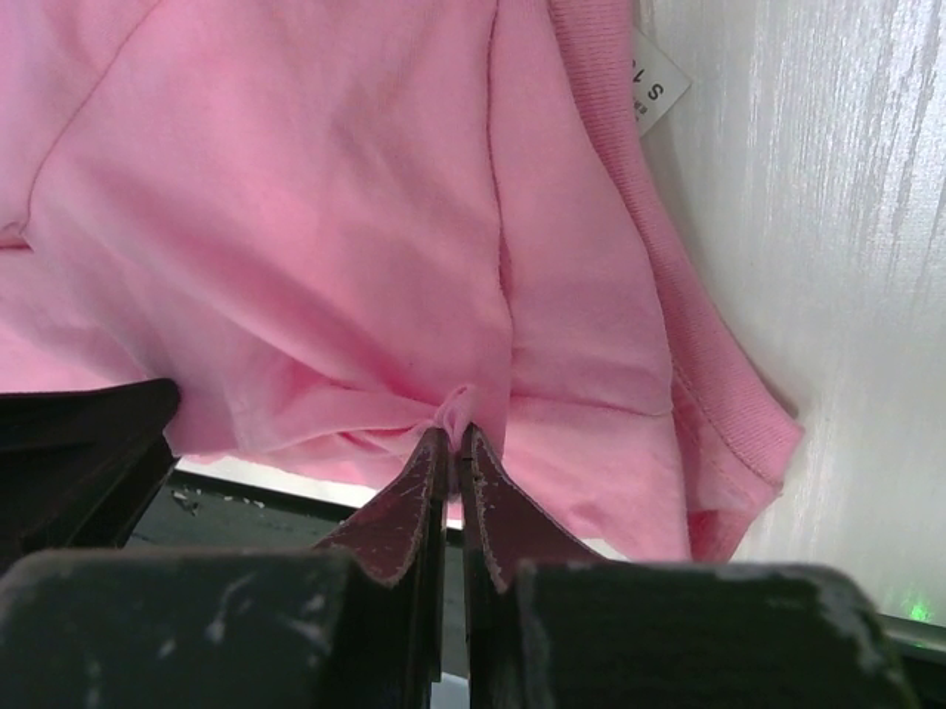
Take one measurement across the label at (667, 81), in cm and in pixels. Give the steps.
Actual size ≈ 1.1 cm
Edges: (633, 81), (691, 81)
Size in pixels = 691 − 633 = 58 px
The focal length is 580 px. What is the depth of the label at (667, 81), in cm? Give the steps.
Distance from the camera = focal length × actual size ÷ size in pixels = 580 × 1.1 ÷ 58 = 11.0 cm
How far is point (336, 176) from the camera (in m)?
0.15
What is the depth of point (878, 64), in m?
0.10
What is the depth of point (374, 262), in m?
0.16
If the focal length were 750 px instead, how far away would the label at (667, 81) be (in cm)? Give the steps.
Distance from the camera = focal length × actual size ÷ size in pixels = 750 × 1.1 ÷ 58 = 14.2 cm
